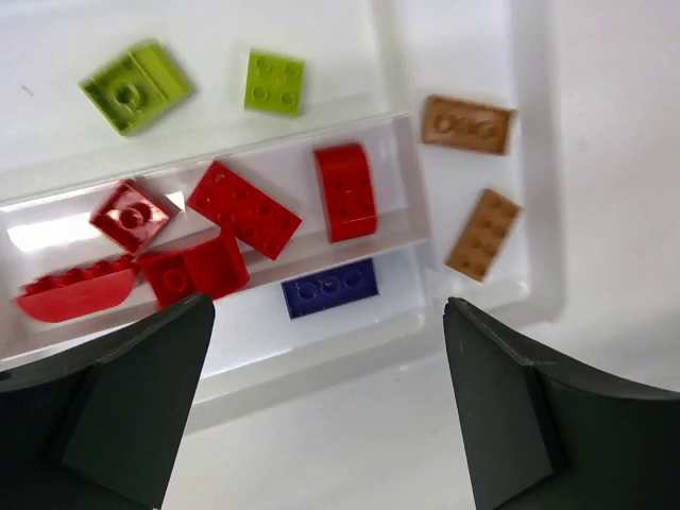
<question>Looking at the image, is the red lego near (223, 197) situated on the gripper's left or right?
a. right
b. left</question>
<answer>b</answer>
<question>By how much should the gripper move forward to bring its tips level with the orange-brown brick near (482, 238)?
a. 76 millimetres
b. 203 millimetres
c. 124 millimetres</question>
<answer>c</answer>
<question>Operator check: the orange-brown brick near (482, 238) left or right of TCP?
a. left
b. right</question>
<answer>b</answer>
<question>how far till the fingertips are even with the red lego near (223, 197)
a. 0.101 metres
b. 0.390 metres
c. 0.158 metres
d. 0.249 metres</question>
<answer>a</answer>
